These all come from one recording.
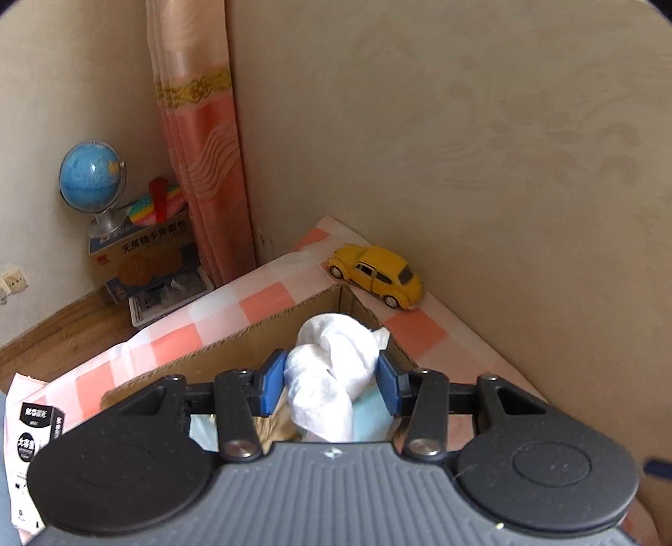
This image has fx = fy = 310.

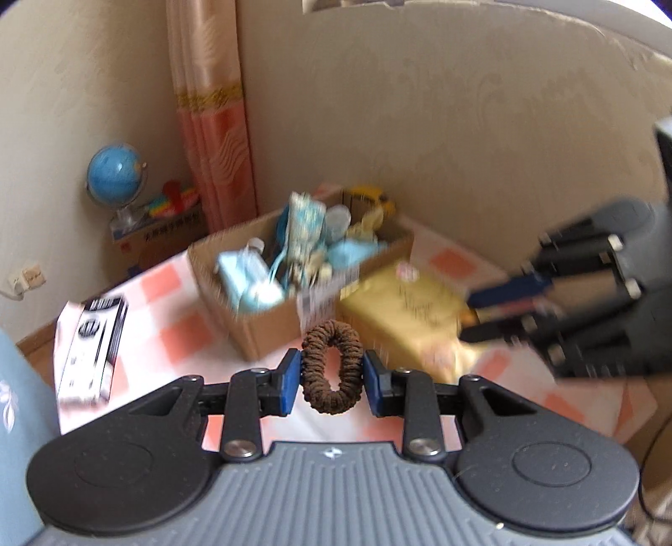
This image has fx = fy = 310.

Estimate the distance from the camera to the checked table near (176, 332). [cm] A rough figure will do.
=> 33 cm
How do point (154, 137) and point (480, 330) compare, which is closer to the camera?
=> Point (480, 330)
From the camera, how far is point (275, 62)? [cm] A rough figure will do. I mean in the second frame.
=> 58 cm
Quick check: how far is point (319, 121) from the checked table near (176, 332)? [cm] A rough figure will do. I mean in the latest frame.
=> 48 cm
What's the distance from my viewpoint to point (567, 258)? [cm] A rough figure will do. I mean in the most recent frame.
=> 15 cm
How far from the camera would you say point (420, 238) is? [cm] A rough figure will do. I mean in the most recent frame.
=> 46 cm
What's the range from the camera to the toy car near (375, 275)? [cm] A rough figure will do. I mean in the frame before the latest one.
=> 34 cm
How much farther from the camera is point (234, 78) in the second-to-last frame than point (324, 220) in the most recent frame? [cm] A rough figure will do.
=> 18 cm
